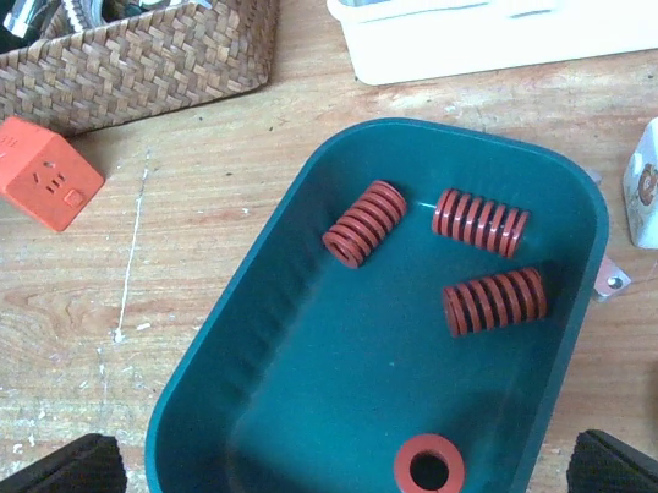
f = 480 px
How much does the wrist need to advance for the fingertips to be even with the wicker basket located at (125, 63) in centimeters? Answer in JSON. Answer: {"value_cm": 33.5}
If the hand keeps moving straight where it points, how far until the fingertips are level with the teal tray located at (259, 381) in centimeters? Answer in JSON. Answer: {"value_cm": 15.7}
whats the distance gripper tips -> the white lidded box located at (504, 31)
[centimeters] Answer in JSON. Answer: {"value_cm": 33.9}
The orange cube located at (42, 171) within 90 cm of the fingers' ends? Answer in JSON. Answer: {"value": true}
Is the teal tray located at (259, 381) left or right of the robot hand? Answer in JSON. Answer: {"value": "left"}
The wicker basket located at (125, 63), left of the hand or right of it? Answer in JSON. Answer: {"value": "left"}
